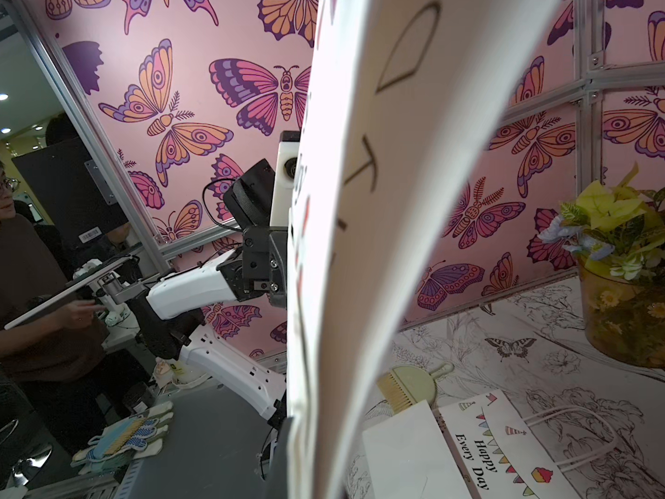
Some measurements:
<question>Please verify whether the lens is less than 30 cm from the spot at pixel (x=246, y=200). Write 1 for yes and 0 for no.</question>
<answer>0</answer>
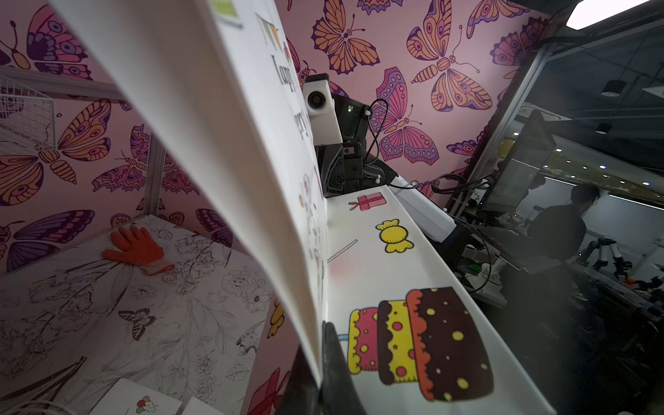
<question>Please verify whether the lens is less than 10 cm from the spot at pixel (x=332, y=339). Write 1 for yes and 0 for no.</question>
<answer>1</answer>
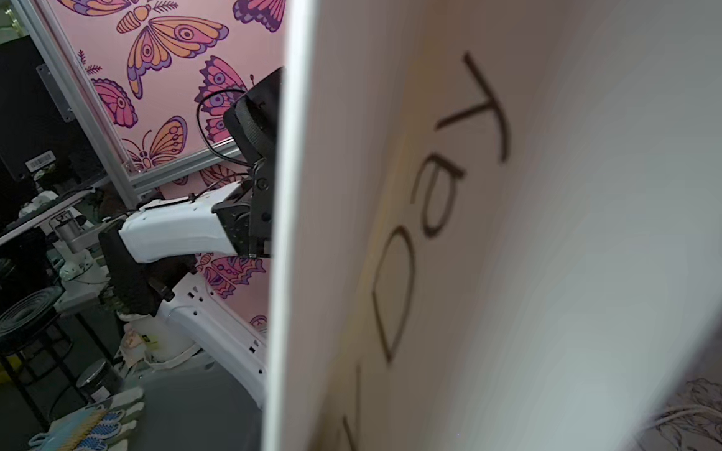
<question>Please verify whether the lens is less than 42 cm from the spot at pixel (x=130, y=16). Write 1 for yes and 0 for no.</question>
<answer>0</answer>
